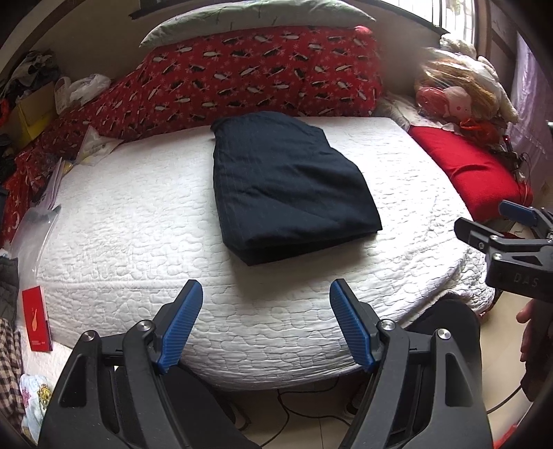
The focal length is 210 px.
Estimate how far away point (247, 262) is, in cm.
25.3
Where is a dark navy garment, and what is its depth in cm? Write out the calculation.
Position in the image: (286, 186)
Edge pixels: (214, 197), (358, 167)
Apparent size = sqrt((358 - 214)^2 + (197 - 167)^2) = 147 px
Actual size: about 19.5 cm
Depth = focal length * actual size / apparent size = 210 * 19.5 / 147 = 27.9 cm
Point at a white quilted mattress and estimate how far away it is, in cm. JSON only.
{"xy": [138, 241], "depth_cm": 27.8}
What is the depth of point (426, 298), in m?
0.22
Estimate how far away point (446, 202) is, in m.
0.32
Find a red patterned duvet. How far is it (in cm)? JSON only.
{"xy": [241, 76], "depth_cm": 45.7}
